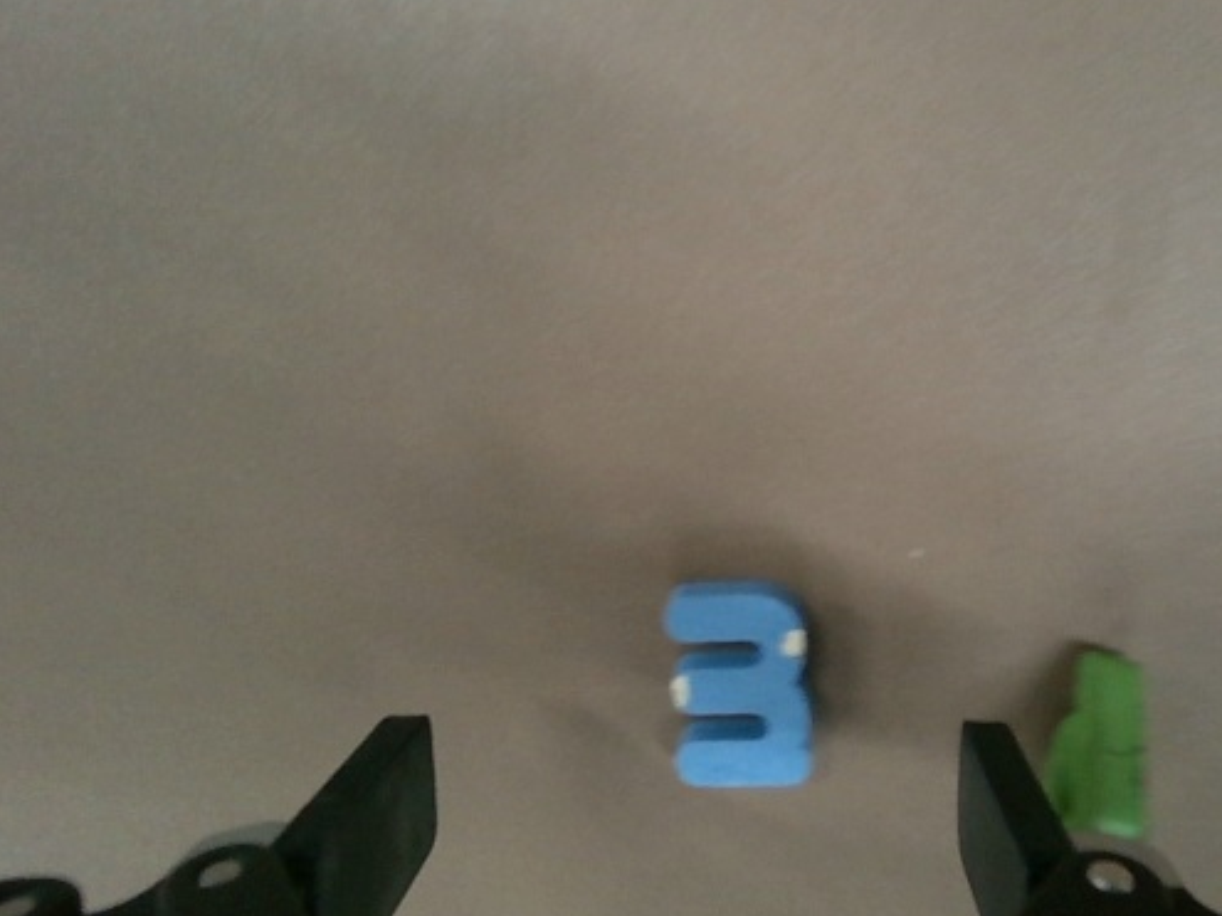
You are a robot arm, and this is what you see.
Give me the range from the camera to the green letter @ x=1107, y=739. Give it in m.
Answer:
Roughly 0.156 m.
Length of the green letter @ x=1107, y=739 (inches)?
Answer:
close to 1.2 in
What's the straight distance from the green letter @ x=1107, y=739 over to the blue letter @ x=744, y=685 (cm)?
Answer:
~6.1 cm
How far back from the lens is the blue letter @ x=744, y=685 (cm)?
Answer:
Somewhere near 16.7 cm.
